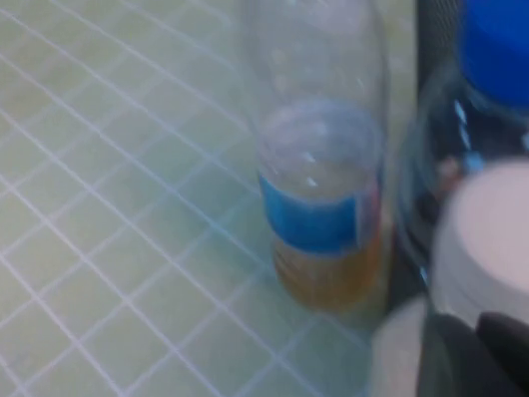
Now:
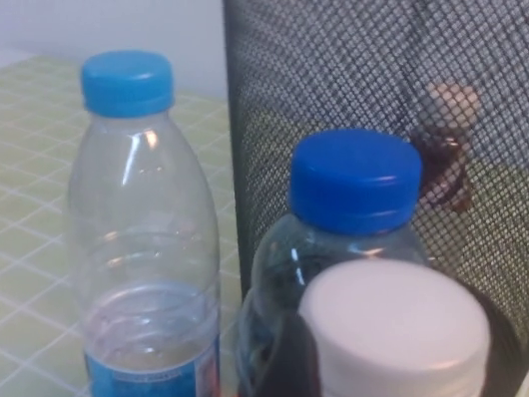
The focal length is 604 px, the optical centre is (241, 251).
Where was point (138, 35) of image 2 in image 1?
out of view
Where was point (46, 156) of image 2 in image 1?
out of view
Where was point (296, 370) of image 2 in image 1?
on the gripper
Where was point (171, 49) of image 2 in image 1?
out of view
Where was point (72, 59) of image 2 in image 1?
out of view
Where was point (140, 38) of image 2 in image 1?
out of view
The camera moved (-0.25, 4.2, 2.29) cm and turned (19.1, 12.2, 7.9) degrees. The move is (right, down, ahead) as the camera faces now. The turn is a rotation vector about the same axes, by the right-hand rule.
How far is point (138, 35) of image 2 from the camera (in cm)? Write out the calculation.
Match in image 1: out of view, so can't triangulate
Estimated depth ≈ 80.1 cm
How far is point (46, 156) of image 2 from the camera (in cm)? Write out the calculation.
Match in image 1: out of view, so can't triangulate
Estimated depth ≈ 64.7 cm
